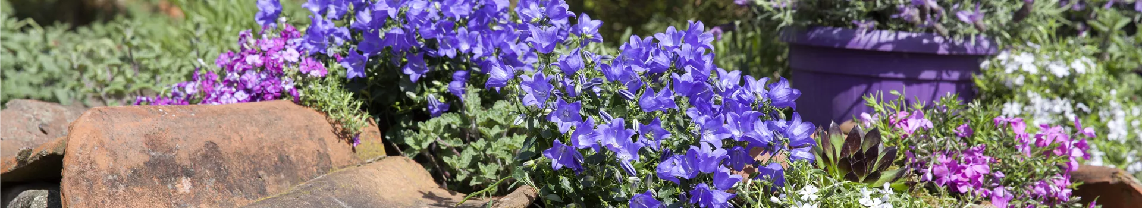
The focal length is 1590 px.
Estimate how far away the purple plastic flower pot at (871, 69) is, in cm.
151.5
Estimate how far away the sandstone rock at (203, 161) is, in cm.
123.8
